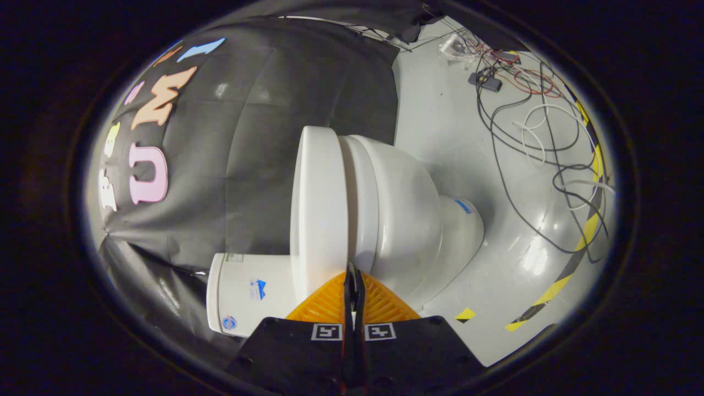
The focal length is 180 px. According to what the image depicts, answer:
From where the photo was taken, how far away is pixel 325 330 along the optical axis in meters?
0.062

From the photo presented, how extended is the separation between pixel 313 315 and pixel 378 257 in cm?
8.1

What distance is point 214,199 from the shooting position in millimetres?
552

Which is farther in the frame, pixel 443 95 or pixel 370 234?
pixel 443 95

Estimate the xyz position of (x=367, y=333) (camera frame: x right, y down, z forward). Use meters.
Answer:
(0.005, 0.065, 0.060)

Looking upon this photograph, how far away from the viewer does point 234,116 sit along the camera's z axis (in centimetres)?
47.1

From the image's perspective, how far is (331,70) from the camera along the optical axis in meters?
0.538

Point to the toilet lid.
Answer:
(319,209)

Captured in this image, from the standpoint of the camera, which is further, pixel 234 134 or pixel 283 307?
pixel 234 134

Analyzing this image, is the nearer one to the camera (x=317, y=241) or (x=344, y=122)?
(x=317, y=241)

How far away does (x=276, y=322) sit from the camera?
0.063 metres

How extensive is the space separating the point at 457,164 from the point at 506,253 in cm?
31.6

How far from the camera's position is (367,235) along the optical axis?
14.3 cm

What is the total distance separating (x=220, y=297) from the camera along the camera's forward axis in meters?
0.312

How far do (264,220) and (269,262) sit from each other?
0.770 feet

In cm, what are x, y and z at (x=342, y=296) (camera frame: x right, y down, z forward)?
(-0.8, 6.7, 10.1)

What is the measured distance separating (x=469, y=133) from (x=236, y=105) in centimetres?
80.5

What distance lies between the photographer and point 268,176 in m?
0.613
